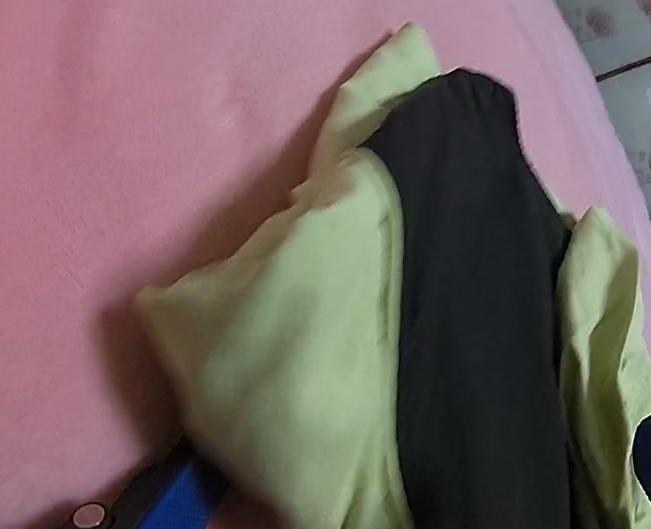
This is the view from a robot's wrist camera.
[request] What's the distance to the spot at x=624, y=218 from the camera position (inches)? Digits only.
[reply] 28.0
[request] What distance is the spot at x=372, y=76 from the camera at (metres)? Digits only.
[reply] 0.176
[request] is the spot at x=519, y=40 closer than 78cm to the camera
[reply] yes
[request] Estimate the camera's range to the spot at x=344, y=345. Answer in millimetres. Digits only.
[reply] 107
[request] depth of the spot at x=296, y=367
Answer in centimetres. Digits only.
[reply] 9.5
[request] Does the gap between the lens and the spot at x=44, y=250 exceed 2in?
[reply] yes
